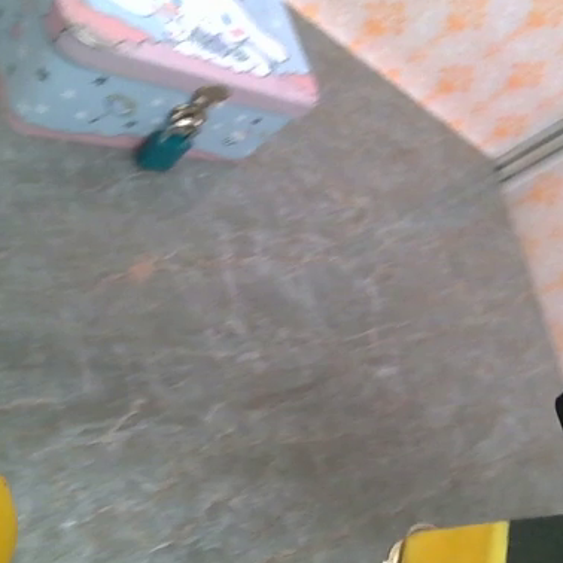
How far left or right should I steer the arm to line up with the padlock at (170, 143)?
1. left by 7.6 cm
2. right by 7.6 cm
1. left by 7.6 cm
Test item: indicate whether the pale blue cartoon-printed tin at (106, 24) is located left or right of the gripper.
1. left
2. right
1. left
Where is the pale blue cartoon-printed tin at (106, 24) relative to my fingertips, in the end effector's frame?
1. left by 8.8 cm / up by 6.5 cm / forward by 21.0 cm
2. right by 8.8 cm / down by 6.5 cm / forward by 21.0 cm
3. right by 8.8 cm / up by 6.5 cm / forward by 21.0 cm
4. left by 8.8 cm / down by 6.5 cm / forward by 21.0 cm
1. left by 8.8 cm / up by 6.5 cm / forward by 21.0 cm
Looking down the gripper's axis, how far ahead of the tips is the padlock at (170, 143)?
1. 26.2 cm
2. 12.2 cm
1. 26.2 cm
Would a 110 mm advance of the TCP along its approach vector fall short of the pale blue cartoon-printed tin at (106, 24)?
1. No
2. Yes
2. Yes
